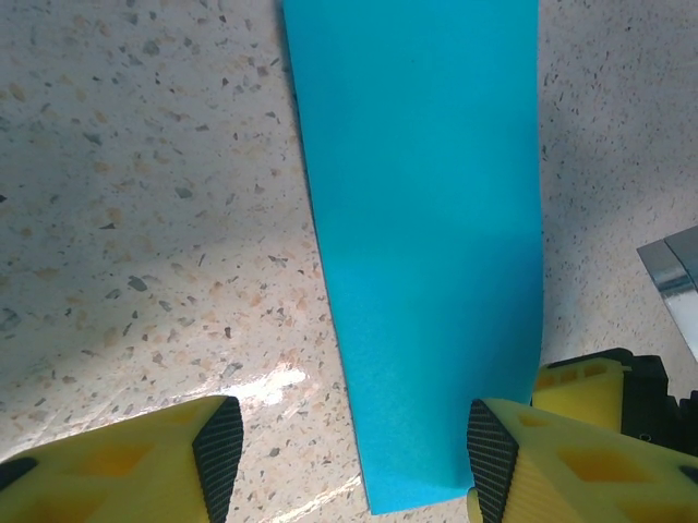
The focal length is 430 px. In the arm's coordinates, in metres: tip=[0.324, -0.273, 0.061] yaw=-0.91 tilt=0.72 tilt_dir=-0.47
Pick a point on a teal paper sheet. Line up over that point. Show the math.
Teal paper sheet: pixel (416, 89)
Going straight down, the gripper lands at: (255, 347)
Offset right in the image: about 0.064 m
Offset up in the image: about 0.084 m
Image right, in the arm's axes = (cos(yaw), sin(yaw)) = (cos(-0.91), sin(-0.91)) = (0.614, -0.790)
Image up, in the arm's axes = (-sin(yaw), cos(yaw)) = (0.790, 0.614)
Move = offset right * image right + offset up * image up = 0.064 * (0.614, -0.790) + 0.084 * (0.790, 0.614) = (0.106, 0.001) m
New position = tip + move = (0.324, -0.273) + (0.106, 0.001) = (0.430, -0.272) m
Length of the move = sqrt(0.106^2 + 0.001^2) = 0.106 m
Already lined up (within 0.02 m)? 0.106 >= 0.02, so no
